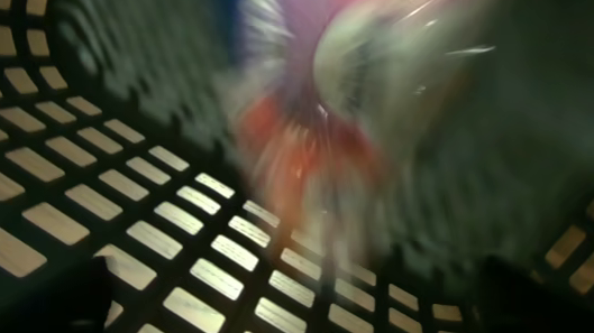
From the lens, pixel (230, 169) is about 26 cm away.
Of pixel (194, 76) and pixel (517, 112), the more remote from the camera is pixel (194, 76).
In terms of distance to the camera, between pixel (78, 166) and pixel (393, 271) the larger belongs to pixel (393, 271).
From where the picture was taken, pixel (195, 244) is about 19 cm away.
